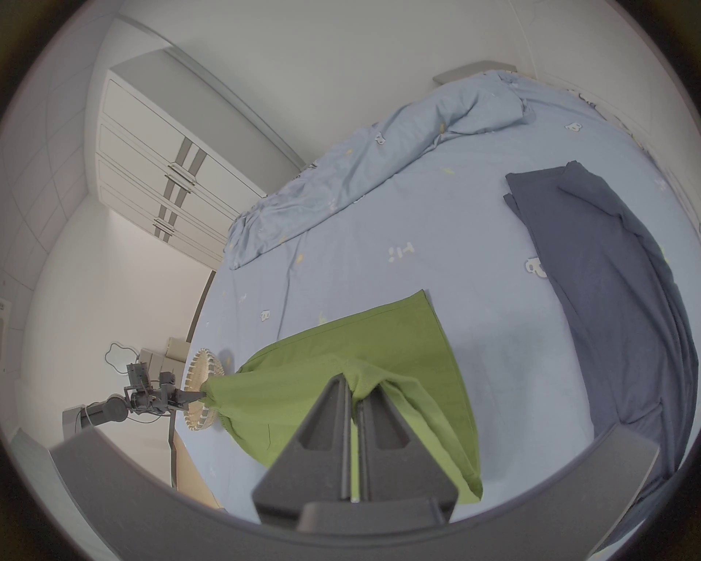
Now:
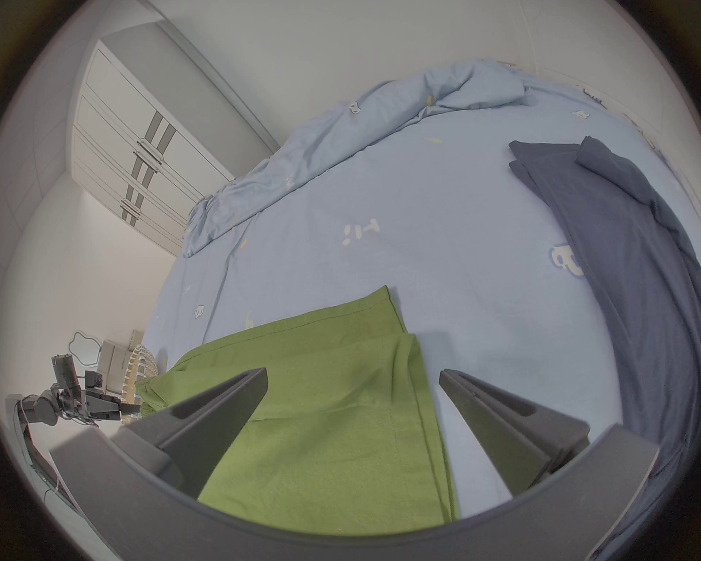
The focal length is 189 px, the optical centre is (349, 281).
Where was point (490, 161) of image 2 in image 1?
[491, 192]
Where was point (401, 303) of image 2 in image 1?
[432, 299]
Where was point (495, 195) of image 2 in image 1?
[492, 222]
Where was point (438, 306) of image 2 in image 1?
[454, 300]
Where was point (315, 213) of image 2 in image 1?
[362, 235]
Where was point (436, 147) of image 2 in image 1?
[450, 178]
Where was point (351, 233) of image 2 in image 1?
[394, 253]
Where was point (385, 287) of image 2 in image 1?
[422, 290]
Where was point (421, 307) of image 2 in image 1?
[444, 301]
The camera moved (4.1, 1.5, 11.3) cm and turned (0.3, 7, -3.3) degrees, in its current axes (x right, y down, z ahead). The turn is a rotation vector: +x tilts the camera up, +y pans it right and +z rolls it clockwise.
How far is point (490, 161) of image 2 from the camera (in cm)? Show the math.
In image 1: (491, 192)
Lens distortion: too large to triangulate
Depth by eye ~ 18.8 cm
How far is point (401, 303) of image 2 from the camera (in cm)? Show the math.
In image 1: (432, 299)
Lens distortion: small
Corrected for the turn = (432, 299) rotated by (-0.3, -7, 3.3) degrees = (405, 303)
Shift in x = 405 - 401 = 4 px, too small to triangulate
Depth by eye ~ 16.3 cm
